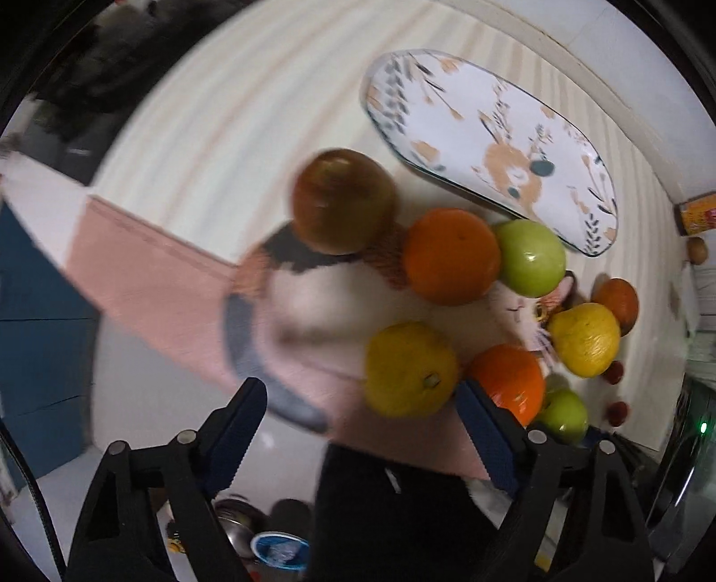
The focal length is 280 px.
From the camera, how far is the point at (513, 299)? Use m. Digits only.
0.197
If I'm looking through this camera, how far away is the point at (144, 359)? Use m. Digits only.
0.890
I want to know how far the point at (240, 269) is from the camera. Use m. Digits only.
0.178
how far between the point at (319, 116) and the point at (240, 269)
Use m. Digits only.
0.138
